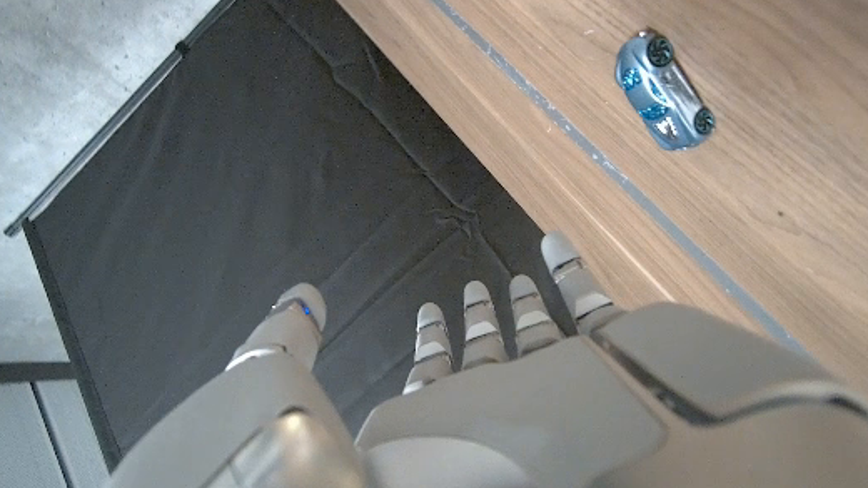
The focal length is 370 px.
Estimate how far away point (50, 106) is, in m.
0.886
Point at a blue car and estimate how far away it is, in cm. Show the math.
Position in the image: (665, 91)
Opposite edges: (630, 38), (693, 146)
Apparent span = √((693 - 630)² + (146 - 38)²) = 125 px
Physical span ≈ 7.1 cm
Depth = focal length × physical span / apparent span = 370 × 7.1 / 125 = 21.0 cm
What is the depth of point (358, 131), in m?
0.738
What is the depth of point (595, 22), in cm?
24.9
